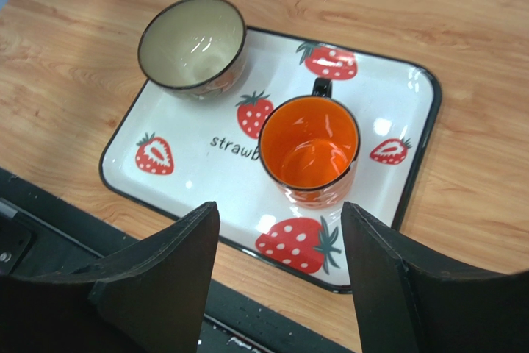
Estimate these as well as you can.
The distance from the fingertips to the tray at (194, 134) is 27.6 centimetres.
Projected onto the approach axis, the distance from the fingertips to the orange mug comes to 17.0 centimetres.
To line up with the orange mug, the gripper must shift right.
